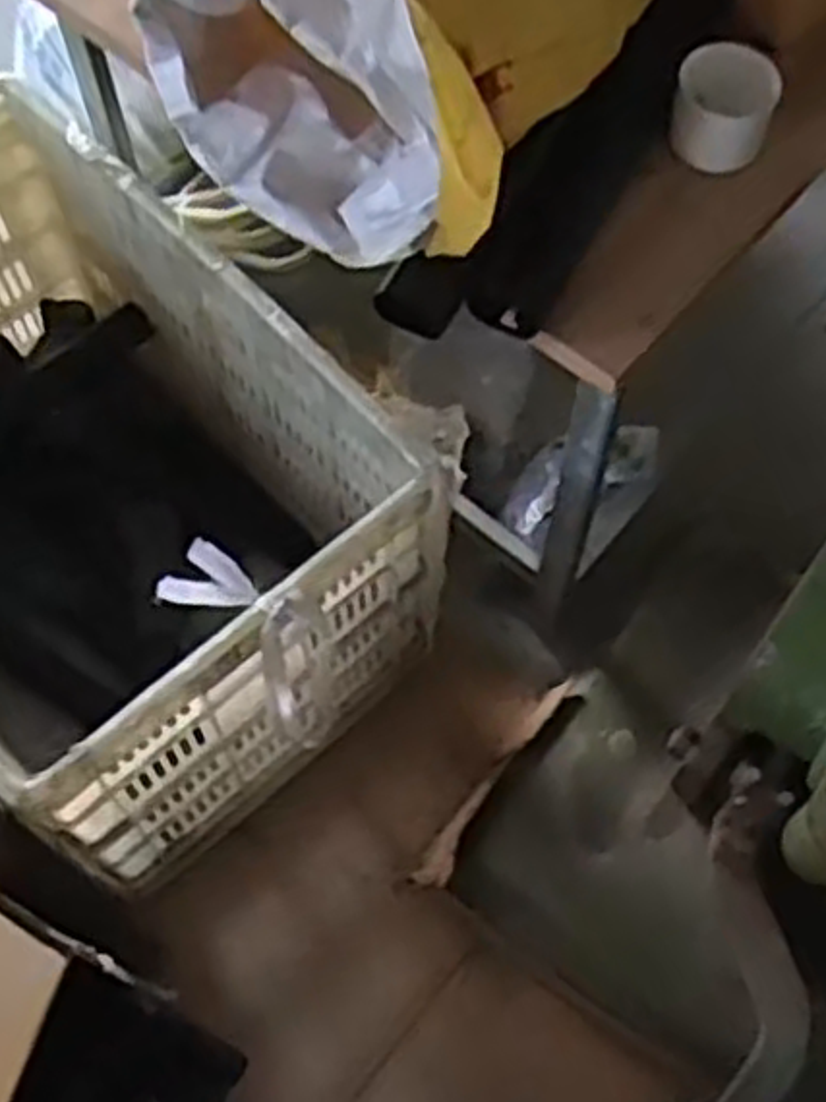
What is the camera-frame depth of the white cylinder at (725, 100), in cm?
80.3
